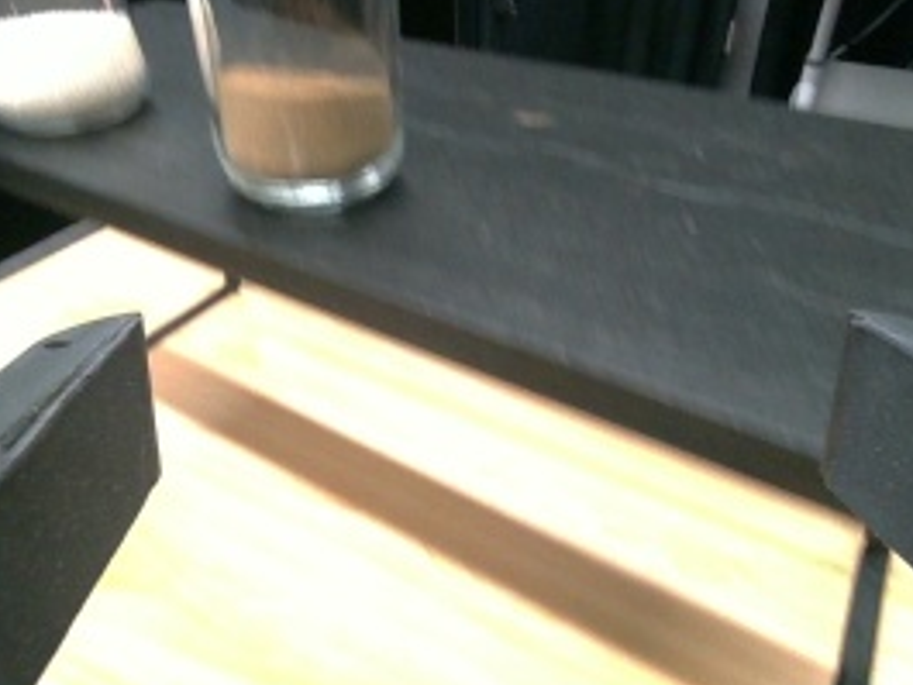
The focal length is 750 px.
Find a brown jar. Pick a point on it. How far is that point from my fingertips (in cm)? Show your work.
Where the fingertips would meet: pixel (474, 332), depth ≈ 11.2 cm
Brown jar: pixel (298, 67), depth ≈ 20.6 cm
Ahead = object depth − fingertip depth = 20.6 − 11.2 = 9.4 cm
Right of the fingertips ≈ -4.1 cm
Down from the fingertips ≈ -6.7 cm
Total distance = √(ahead² + right² + down²) = √(9.4² + (-4.1)² + (-6.7)²) = 12.2 cm
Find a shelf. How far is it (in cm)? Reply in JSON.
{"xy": [652, 256], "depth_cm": 21.2}
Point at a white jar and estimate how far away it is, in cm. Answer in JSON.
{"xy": [39, 15], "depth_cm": 27.3}
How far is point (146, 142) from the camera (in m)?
0.278
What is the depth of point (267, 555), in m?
0.364
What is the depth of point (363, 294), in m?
0.199
